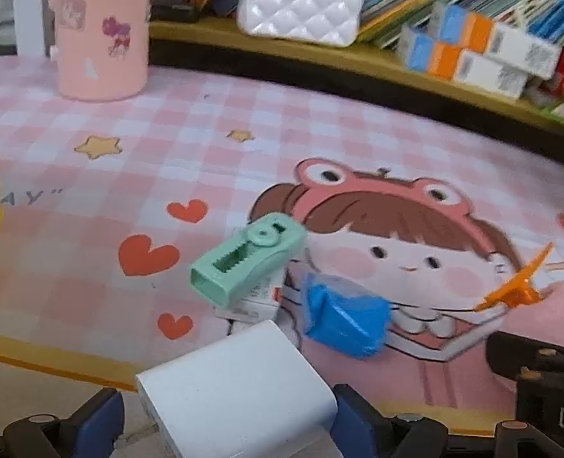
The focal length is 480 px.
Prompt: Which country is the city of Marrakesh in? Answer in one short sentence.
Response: Marrakesh is in Morocco.

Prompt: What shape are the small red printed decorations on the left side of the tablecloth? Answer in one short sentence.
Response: They are heart-shaped.

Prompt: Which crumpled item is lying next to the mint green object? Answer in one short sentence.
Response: A crumpled blue wrapper is lying next to the mint green object.

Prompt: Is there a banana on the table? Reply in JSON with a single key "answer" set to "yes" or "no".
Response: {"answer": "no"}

Prompt: What's the distance from my viewpoint to the surface at (457, 21)?
Response: 17.4 inches

